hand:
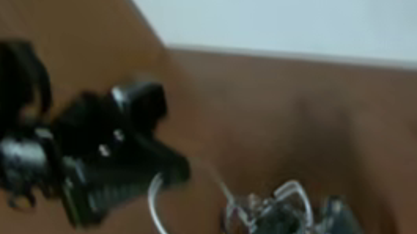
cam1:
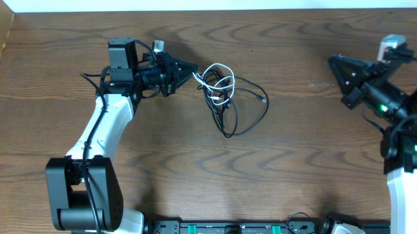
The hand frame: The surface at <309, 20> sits 76 cm from the camera.
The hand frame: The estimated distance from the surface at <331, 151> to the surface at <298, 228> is 58 cm.
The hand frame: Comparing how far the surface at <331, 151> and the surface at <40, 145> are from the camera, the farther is the surface at <331, 151>.
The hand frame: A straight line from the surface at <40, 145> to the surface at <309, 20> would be 47 cm long.
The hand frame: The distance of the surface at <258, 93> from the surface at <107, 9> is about 45 cm.
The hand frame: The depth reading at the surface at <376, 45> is 70 cm.
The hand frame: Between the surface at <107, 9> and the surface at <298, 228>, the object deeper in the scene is the surface at <107, 9>.
